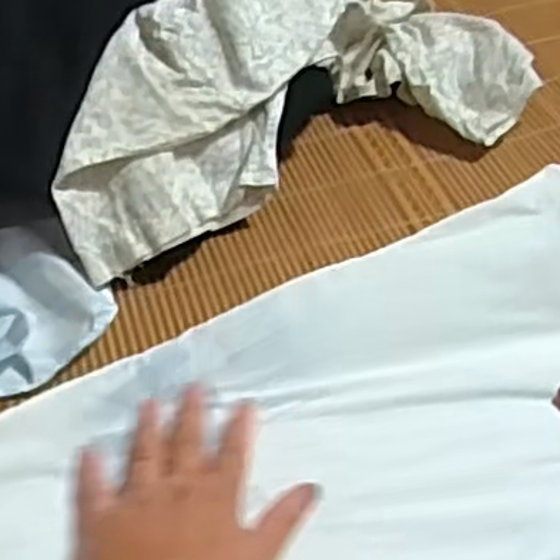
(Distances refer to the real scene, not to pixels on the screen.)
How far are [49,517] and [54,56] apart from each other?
32.4 centimetres

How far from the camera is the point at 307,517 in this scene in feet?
1.802

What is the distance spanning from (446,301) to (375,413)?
10.4cm

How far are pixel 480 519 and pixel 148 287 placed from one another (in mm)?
292

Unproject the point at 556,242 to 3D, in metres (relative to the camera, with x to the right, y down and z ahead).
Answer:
(0.203, -0.027, 0.673)

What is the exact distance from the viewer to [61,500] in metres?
0.572

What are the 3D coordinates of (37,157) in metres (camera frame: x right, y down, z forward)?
(-0.165, -0.086, 0.676)

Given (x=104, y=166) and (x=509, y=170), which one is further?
(x=509, y=170)

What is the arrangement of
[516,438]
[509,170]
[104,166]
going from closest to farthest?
1. [516,438]
2. [104,166]
3. [509,170]

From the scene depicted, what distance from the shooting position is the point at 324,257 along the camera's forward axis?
0.727 m

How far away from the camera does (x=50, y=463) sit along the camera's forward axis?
1.919 feet

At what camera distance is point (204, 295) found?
0.702 m

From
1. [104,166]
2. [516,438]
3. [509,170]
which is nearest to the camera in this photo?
[516,438]

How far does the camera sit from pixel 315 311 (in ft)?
2.136

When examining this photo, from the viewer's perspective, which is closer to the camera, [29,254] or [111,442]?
[111,442]

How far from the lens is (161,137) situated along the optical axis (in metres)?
0.694

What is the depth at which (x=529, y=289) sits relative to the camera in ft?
2.175

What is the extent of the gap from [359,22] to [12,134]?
33.2cm

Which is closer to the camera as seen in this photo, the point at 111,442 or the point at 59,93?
the point at 111,442

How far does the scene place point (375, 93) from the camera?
2.700 feet

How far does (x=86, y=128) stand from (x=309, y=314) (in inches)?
8.14

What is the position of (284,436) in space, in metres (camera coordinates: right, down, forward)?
(0.004, 0.096, 0.593)

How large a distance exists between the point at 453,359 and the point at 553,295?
0.090m
